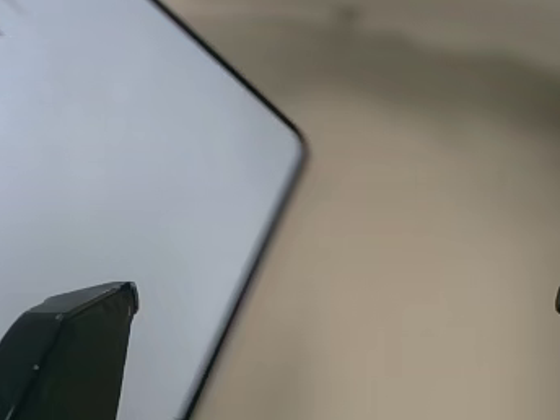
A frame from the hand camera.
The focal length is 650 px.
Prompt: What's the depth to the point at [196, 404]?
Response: Estimated at 223 millimeters.

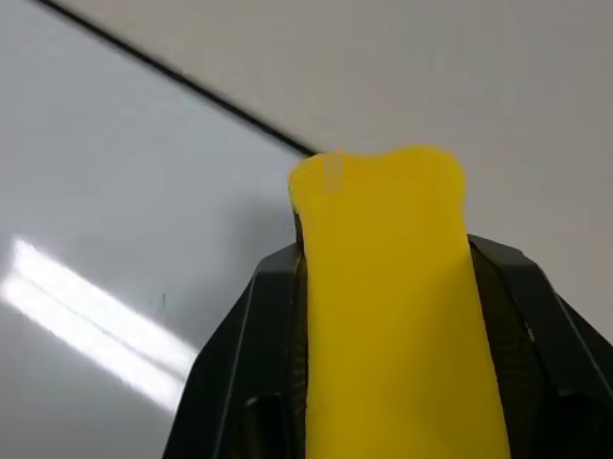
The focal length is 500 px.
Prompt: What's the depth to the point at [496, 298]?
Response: Estimated at 77 millimeters.

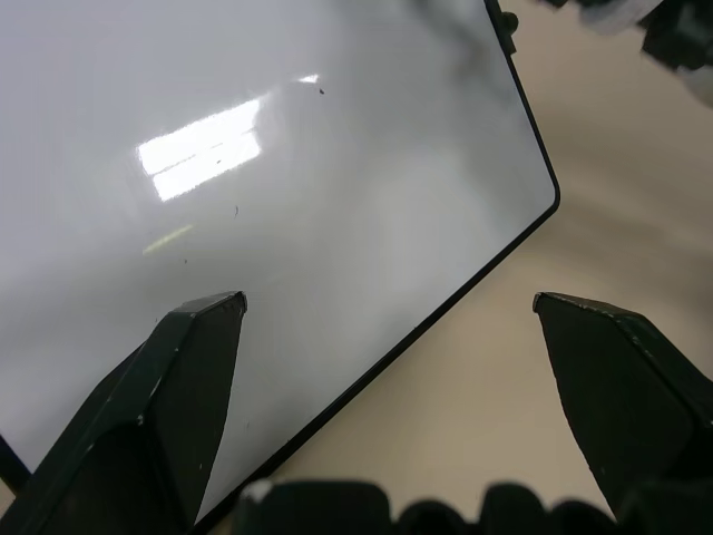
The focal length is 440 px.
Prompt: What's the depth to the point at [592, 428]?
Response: Estimated at 80 millimeters.

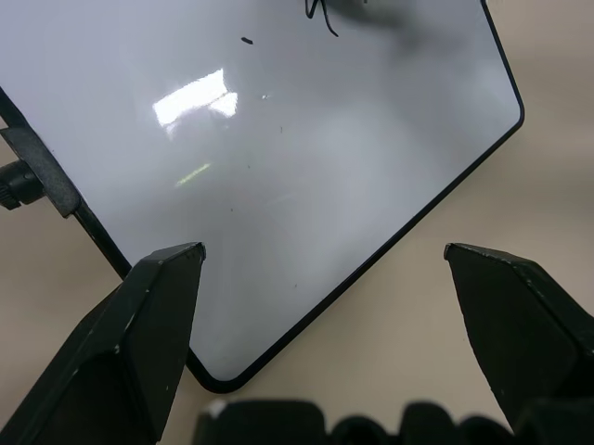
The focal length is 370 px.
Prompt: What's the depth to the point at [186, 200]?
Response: Estimated at 144 millimeters.

